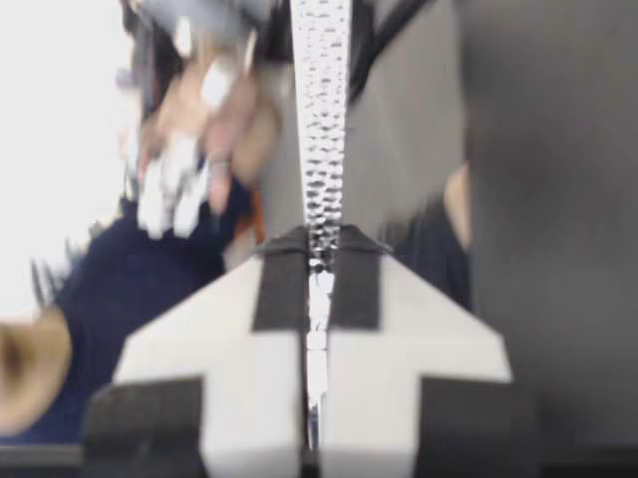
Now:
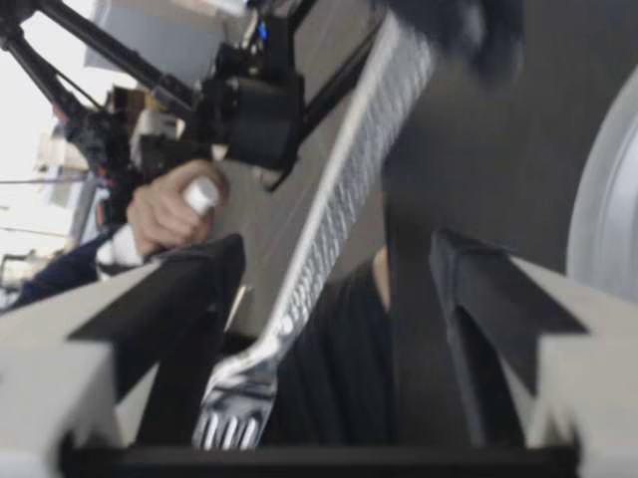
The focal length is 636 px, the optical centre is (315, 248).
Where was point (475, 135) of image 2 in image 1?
[562, 51]
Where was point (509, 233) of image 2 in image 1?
[599, 146]
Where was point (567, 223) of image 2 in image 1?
out of view
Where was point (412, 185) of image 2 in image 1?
[491, 111]
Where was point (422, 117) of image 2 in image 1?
[503, 40]
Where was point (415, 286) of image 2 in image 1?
[493, 212]
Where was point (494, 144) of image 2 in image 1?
[584, 58]
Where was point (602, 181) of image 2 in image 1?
out of view
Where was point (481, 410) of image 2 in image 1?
on the gripper
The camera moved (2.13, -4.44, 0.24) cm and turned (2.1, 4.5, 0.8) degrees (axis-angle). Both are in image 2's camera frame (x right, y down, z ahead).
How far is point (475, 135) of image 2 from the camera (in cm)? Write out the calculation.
Same point in image 1: (562, 51)
Lens distortion: small
Corrected for the turn = (562, 51) rotated by (-2.1, -4.5, -0.8) degrees = (501, 78)
Shift in y = 78 - 135 = -57 px
Pixels from centre = 78 - 248 = -170 px
Depth = (focal length * move down - pixels from centre * move ahead) / shift = (636 * (-4.44) - (-170) * 0.24) / (-57) = (-2823.84 - (-40.8)) / (-57) = -2783.04 / (-57) = 48.8 cm
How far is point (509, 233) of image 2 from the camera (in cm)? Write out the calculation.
Same point in image 1: (599, 146)
Lens distortion: small
Corrected for the turn = (599, 146) rotated by (-2.1, -4.5, -0.8) degrees = (538, 169)
Shift in y = 169 - 233 = -64 px
Pixels from centre = 169 - 248 = -79 px
Depth = (focal length * move down - pixels from centre * move ahead) / shift = (636 * (-4.44) - (-79) * 0.24) / (-64) = (-2823.84 - (-18.96)) / (-64) = -2804.88 / (-64) = 43.8 cm
